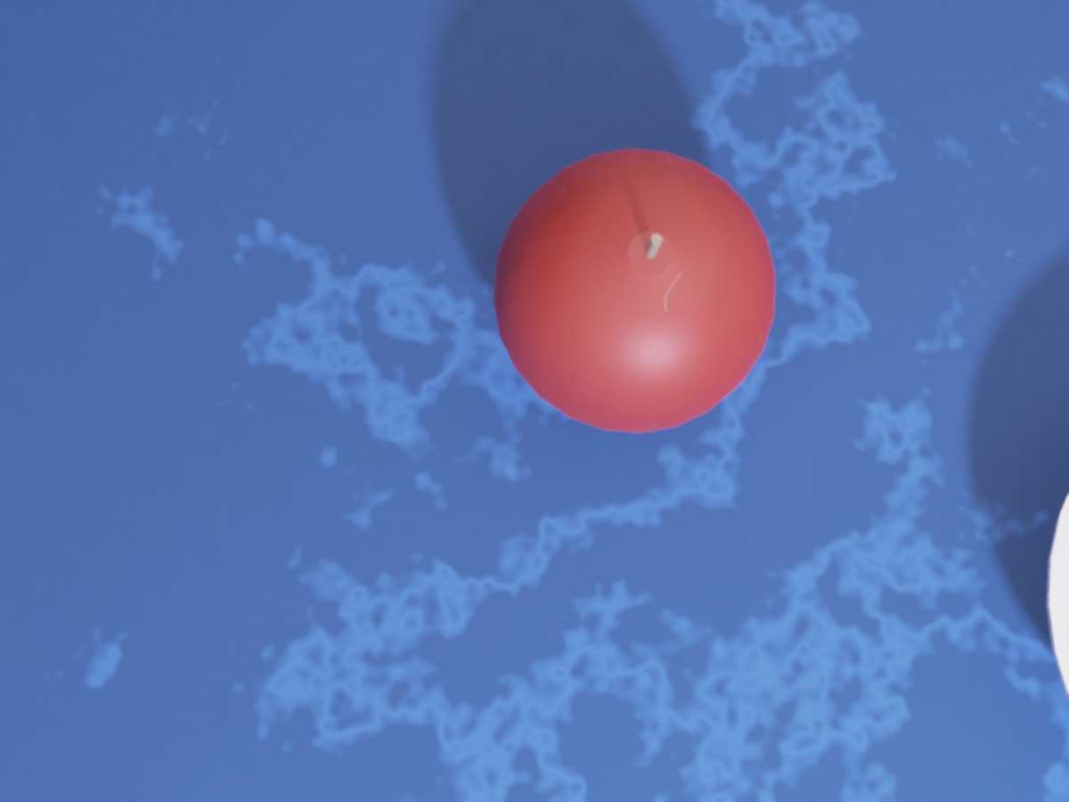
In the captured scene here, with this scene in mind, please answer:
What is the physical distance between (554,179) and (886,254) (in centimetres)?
11.2

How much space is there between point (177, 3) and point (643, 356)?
18.8 centimetres

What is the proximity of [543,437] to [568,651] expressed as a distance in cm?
6.0

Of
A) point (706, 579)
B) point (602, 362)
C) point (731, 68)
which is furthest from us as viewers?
point (731, 68)

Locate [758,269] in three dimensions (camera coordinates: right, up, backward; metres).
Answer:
(0.055, 0.032, -0.293)

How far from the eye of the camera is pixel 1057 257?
356 mm

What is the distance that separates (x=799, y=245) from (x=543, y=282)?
0.336ft

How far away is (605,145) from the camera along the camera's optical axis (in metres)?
0.357

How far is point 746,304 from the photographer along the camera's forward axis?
0.949 feet

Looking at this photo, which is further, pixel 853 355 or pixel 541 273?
pixel 853 355

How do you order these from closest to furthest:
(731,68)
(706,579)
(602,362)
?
(602,362) < (706,579) < (731,68)

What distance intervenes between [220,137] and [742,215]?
158 millimetres

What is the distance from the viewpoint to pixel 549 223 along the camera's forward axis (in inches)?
11.42

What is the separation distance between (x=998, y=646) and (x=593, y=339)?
0.151 metres

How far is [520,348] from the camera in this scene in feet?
0.980

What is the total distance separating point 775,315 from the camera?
0.350 metres

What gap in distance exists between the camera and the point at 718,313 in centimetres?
28.4

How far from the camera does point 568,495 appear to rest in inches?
13.29

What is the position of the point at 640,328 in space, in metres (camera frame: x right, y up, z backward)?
(0.025, 0.017, -0.281)

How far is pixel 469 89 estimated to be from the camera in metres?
0.359

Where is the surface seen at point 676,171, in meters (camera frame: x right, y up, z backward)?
(0.035, 0.056, -0.293)

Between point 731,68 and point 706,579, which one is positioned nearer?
point 706,579
